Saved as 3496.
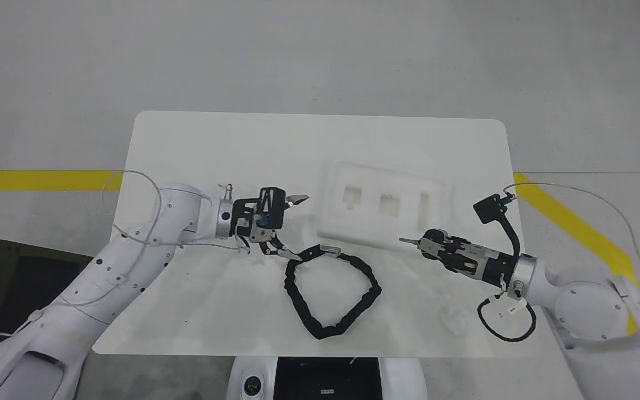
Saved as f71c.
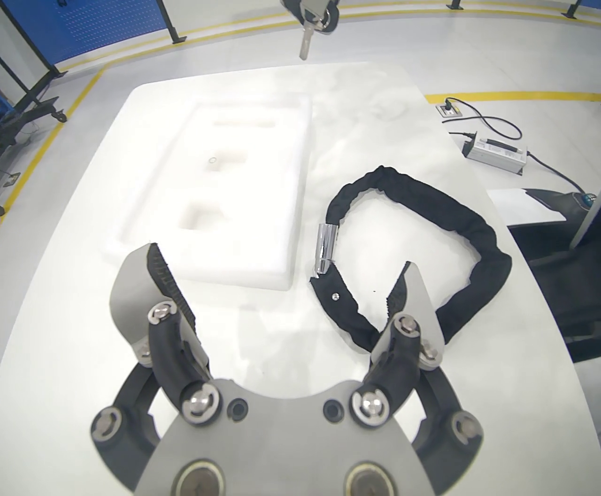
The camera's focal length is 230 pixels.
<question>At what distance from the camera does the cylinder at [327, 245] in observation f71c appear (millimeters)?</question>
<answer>It's roughly 224 millimetres from the lens.</answer>
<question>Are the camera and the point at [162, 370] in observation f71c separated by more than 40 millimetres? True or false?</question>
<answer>true</answer>
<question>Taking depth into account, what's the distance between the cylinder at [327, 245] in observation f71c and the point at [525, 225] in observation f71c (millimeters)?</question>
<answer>596 millimetres or so.</answer>
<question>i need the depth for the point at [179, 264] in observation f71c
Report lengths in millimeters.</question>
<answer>I'd say 217 millimetres.</answer>
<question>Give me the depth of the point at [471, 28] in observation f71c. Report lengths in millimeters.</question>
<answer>Maybe 1855 millimetres.</answer>
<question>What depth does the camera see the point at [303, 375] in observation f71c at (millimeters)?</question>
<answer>Somewhere near 197 millimetres.</answer>
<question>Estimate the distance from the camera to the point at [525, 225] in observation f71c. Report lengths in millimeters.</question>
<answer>It's about 498 millimetres away.</answer>
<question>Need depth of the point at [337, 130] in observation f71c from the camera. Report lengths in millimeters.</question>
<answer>The camera is 362 millimetres from the point at [337, 130] in observation f71c.</answer>
